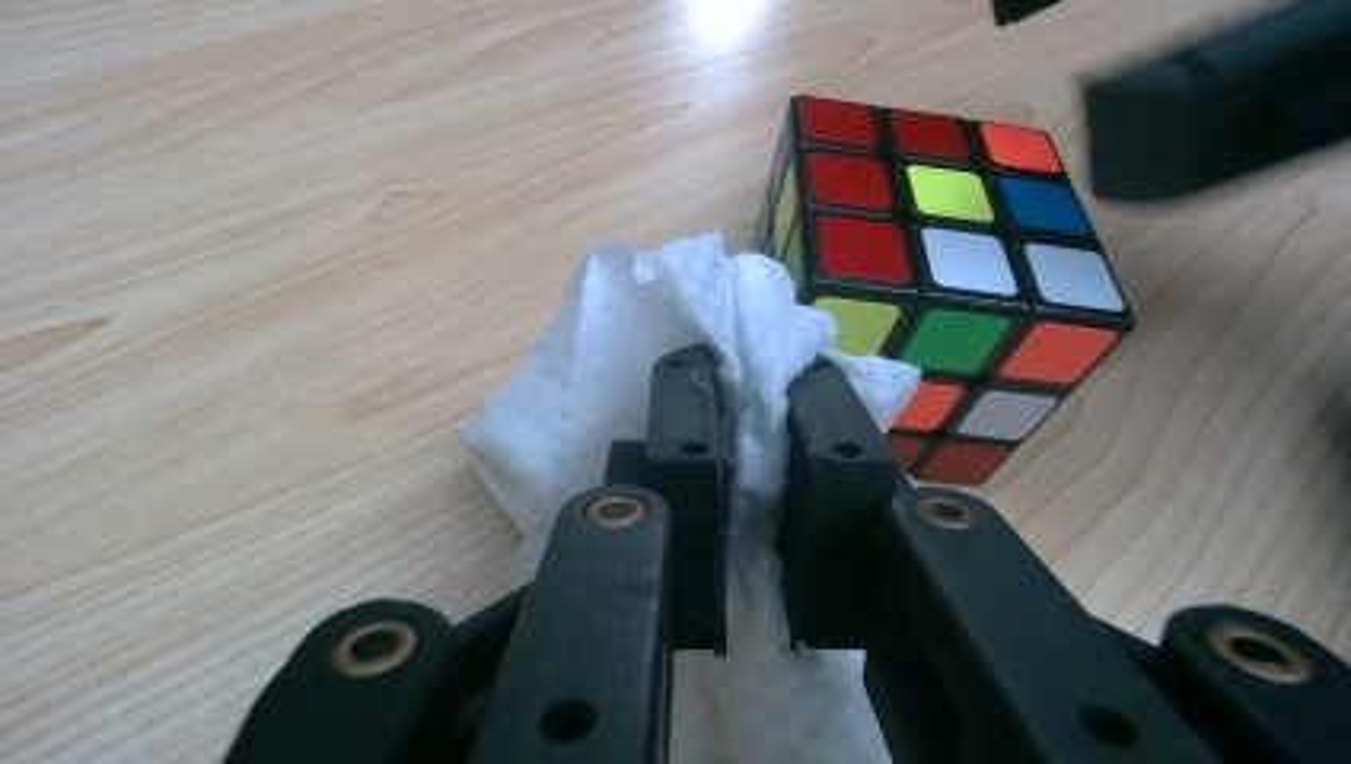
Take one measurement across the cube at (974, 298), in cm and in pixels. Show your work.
Physical size: about 6.9 cm
Edges: (844, 104), (1051, 414)
Size in pixels = sqrt((1051 - 844)^2 + (414 - 104)^2) = 373 px
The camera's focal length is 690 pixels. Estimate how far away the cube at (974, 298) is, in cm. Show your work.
Distance from the camera = focal length * physical size / size in pixels = 690 * 6.9 / 373 = 12.8 cm
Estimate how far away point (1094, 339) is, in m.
0.115
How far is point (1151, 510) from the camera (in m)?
0.158
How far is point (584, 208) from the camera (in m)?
0.199
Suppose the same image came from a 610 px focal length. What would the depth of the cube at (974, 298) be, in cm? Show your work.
Distance from the camera = focal length * physical size / size in pixels = 610 * 6.9 / 373 = 11.3 cm
